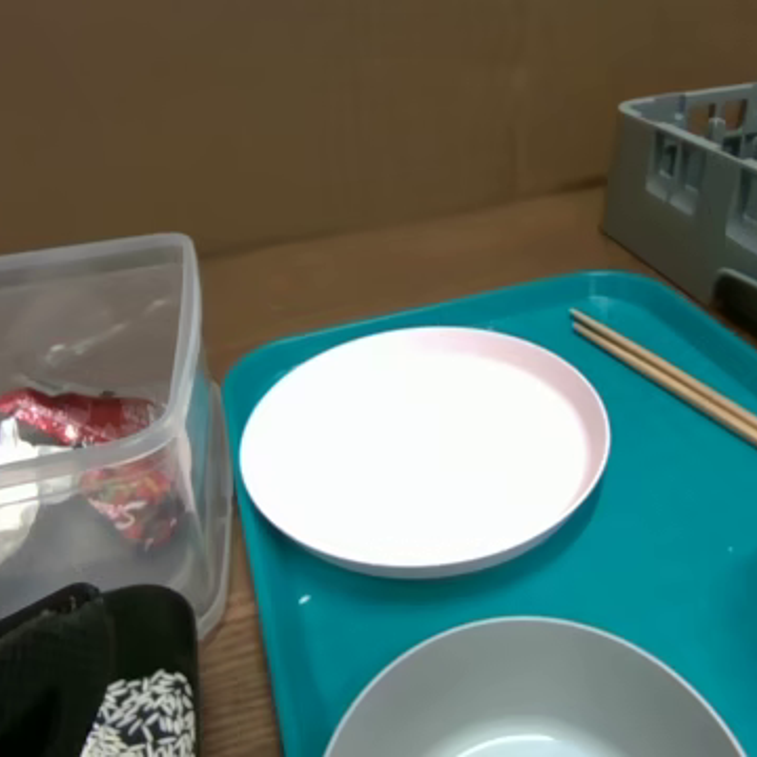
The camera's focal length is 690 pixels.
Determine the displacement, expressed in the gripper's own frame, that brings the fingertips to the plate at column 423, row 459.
left 9 mm, down 121 mm, forward 231 mm

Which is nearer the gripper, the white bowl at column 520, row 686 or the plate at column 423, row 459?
white bowl

